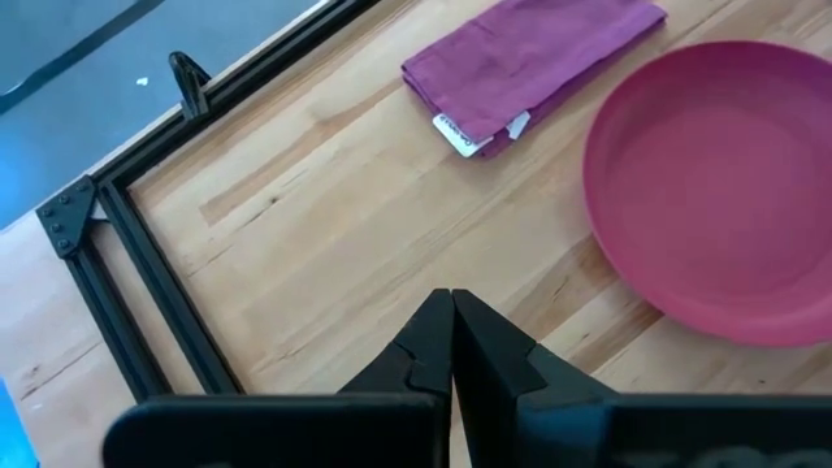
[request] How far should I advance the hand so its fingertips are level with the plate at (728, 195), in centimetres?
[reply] The plate at (728, 195) is 24.7 cm ahead.
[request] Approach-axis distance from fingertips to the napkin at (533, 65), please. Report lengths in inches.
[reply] 13.1 in from the fingertips.
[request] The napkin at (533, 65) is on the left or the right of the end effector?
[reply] Right, I think.
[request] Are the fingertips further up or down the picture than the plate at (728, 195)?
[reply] In the picture, the fingertips appear further down.
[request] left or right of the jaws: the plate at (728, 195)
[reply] It's right for the plate at (728, 195).
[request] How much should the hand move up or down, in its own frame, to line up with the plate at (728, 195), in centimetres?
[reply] It's 3.1 cm down.
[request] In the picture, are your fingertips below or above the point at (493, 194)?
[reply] In the picture, the fingertips are below the point at (493, 194).
